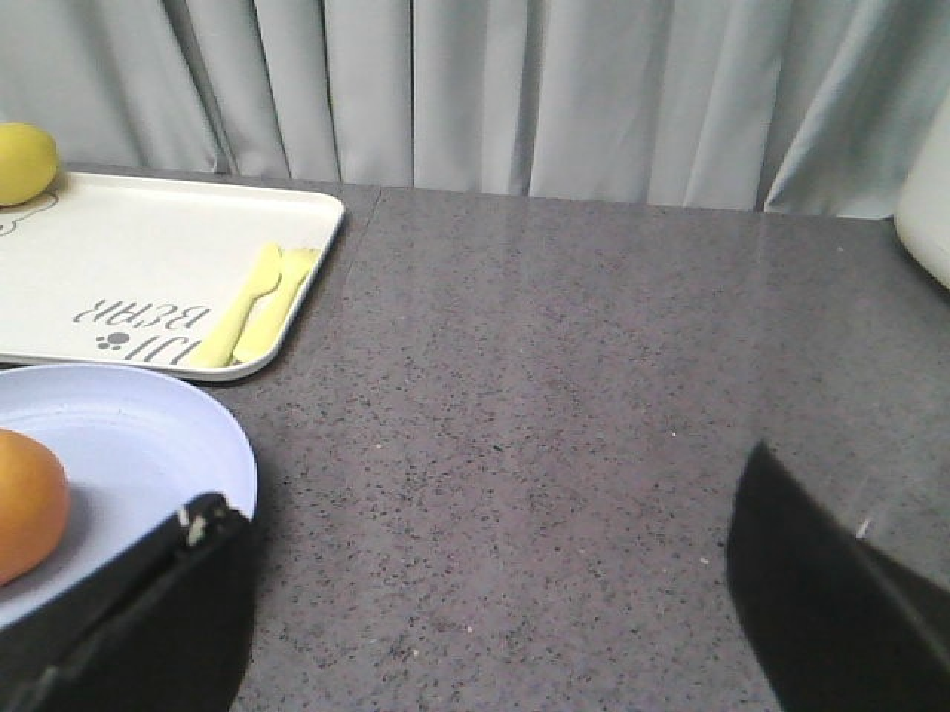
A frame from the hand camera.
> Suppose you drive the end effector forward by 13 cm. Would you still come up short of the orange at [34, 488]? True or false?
True
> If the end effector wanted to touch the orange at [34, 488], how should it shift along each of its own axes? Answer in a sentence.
Move 19.1 cm left, 10.0 cm down and 17.4 cm forward.
